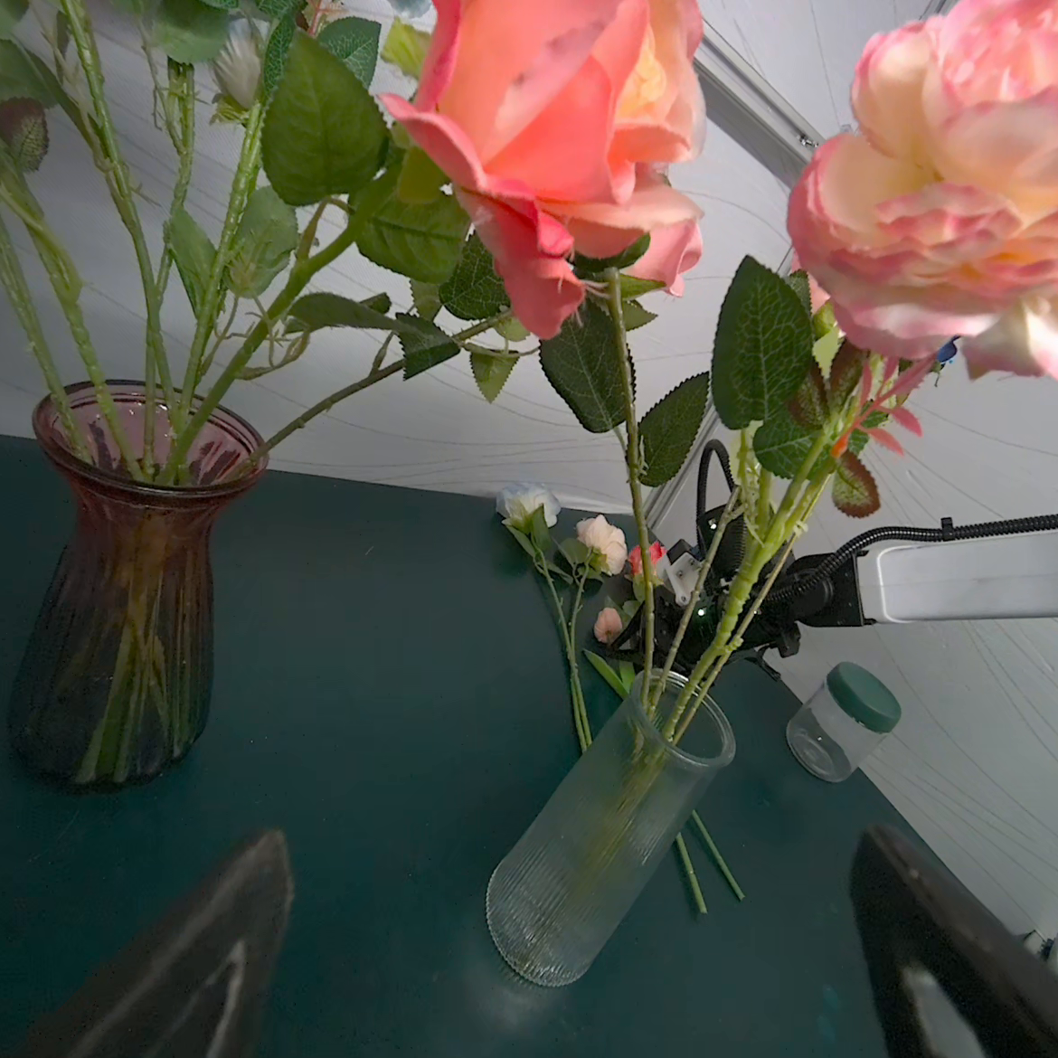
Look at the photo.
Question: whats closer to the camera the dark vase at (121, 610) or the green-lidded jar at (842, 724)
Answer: The dark vase

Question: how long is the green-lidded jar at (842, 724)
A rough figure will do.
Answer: 131 millimeters

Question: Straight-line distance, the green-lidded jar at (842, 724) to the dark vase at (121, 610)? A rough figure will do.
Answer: 682 millimeters

